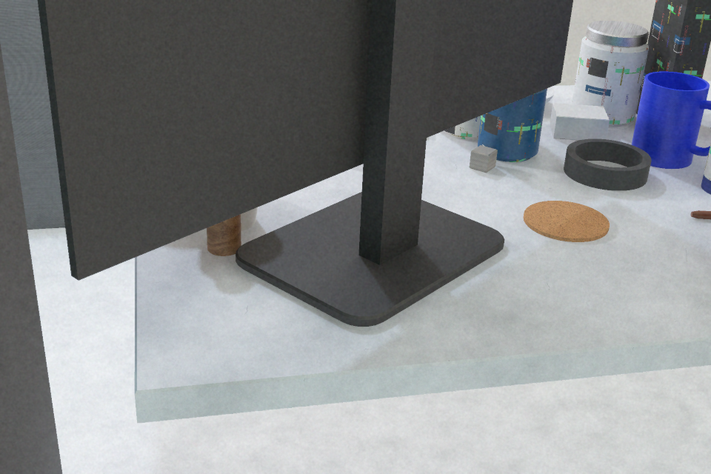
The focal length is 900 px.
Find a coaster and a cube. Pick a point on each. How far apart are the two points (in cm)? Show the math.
Coaster: at (566, 221), depth ~ 91.4 cm
Cube: at (483, 158), depth ~ 101.8 cm
Offset in the image plane ~ 10.0 cm
Depth offset = 101.8 - 91.4 = 10.4 cm
Distance = sqrt(offset in the image plane**2 + depth offset**2) = sqrt(10.0**2 + 10.4**2) = 14.4 cm
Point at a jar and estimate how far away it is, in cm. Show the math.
Location: (612, 69)
Opposite edges: (603, 106), (619, 21)
Apparent span = sqrt((619 - 603)**2 + (106 - 21)**2) = 86 px
Physical span ~ 11.1 cm
Distance from the camera = focal length * physical span / apparent span = 900 * 11.1 / 86 = 116.2 cm
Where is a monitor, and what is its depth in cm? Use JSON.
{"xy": [281, 124], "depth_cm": 68.5}
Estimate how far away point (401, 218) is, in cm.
80.6
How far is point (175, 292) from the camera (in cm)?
76.9
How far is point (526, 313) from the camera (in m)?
0.763
